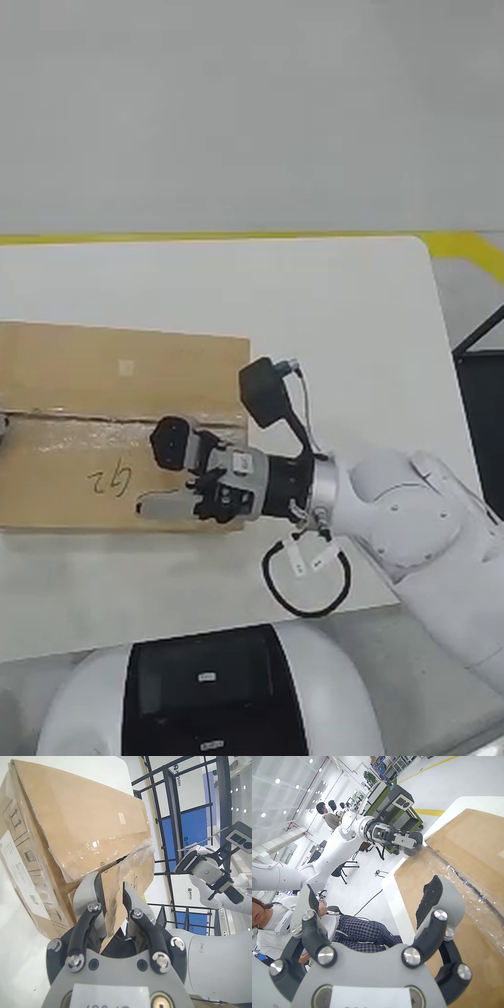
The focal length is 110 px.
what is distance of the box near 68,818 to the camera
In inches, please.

4.6 inches

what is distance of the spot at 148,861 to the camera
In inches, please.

12.7 inches

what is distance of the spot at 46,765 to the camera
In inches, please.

9.1 inches

